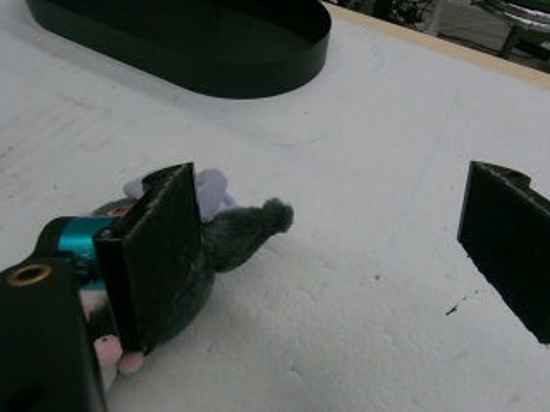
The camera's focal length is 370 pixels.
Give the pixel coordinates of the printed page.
printed page not visible
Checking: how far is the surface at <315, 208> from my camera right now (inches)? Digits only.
8.6
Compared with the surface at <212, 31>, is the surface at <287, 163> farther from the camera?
no
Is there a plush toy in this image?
yes
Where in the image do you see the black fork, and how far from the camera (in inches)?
not in frame
